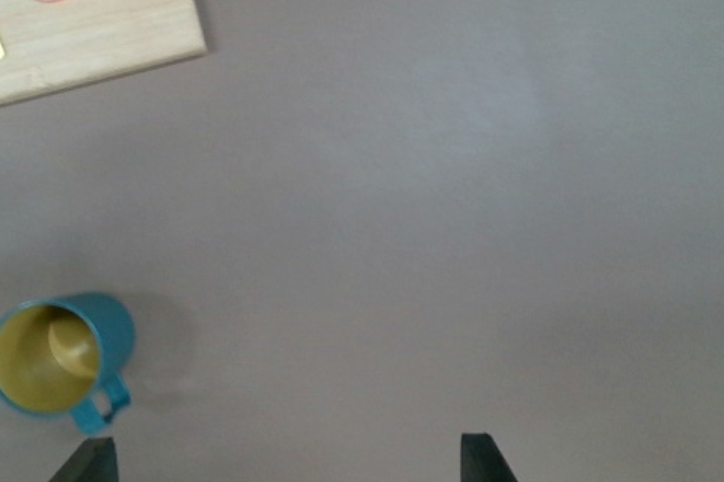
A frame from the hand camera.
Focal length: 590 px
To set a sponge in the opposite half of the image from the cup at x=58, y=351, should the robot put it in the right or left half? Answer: Right.
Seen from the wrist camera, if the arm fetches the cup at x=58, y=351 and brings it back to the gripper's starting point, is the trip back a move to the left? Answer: No.
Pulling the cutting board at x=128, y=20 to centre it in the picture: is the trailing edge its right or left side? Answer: Left.
